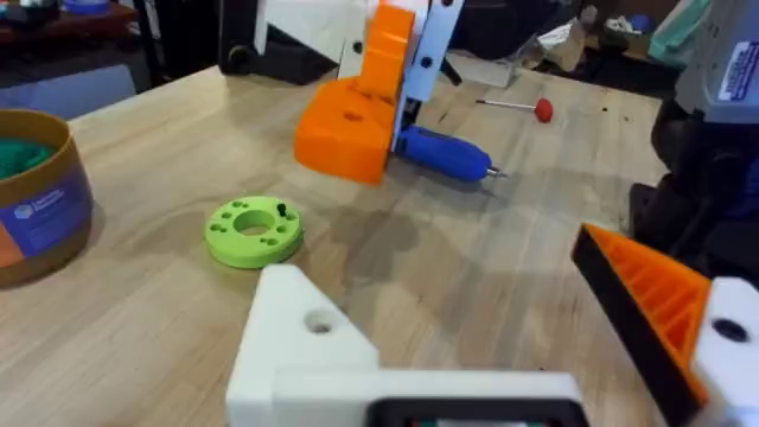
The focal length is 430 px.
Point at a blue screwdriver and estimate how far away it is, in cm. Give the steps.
Position in the image: (441, 151)
Edge pixels: (443, 175), (458, 137)
Apparent size = sqrt((458 - 443)^2 + (175 - 137)^2) = 41 px
Actual size ≈ 4.9 cm
Depth = focal length * actual size / apparent size = 430 * 4.9 / 41 = 51.4 cm
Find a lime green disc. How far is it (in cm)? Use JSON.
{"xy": [253, 229], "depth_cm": 42.9}
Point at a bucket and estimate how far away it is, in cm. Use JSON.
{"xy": [34, 203], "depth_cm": 32.4}
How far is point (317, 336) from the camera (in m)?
0.129
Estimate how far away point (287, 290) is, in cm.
14.4
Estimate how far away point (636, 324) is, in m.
0.161
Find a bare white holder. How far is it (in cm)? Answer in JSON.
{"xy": [311, 344], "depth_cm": 12.6}
